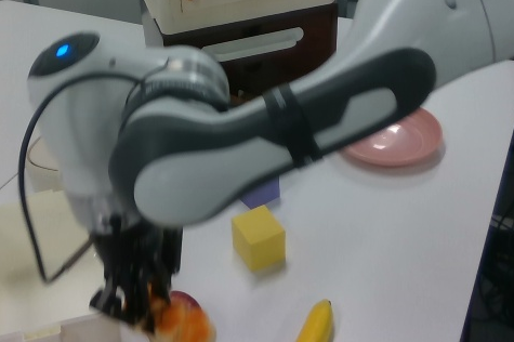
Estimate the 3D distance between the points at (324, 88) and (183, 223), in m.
0.151
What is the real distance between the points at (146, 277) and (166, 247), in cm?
5.6
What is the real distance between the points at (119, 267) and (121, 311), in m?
0.048
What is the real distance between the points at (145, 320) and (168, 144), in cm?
32.9
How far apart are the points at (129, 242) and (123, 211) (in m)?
0.046
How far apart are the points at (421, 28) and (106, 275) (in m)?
0.402
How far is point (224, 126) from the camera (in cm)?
49.2
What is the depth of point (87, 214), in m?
0.627
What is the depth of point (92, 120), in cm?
56.9
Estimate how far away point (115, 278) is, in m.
0.676
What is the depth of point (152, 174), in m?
0.488
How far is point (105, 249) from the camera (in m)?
0.660
